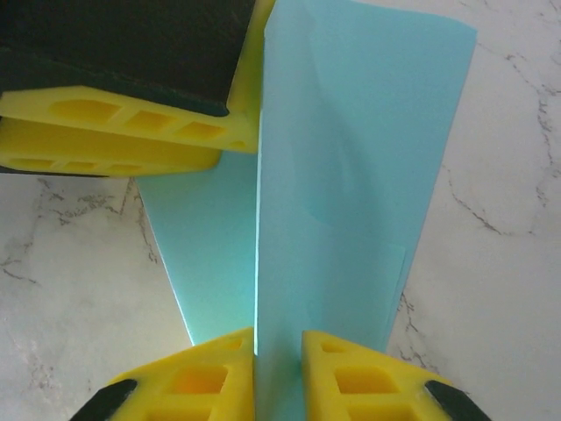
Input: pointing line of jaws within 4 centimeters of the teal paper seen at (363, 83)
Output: No
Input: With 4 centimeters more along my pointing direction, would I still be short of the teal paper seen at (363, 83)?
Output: Yes
